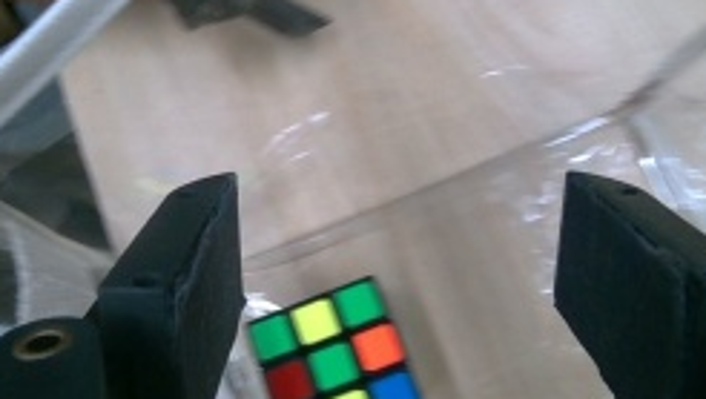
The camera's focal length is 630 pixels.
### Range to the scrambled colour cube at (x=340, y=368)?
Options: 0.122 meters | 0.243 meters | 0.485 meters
0.243 meters

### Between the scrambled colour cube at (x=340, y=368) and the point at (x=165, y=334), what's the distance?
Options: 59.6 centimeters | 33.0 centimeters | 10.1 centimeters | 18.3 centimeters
18.3 centimeters

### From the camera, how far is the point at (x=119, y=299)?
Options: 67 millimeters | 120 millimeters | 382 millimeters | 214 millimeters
67 millimeters

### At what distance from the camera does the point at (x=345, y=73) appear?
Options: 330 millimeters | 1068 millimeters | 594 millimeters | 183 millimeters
330 millimeters

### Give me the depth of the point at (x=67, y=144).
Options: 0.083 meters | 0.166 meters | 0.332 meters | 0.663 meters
0.332 meters

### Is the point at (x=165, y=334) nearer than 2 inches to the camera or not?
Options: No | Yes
No

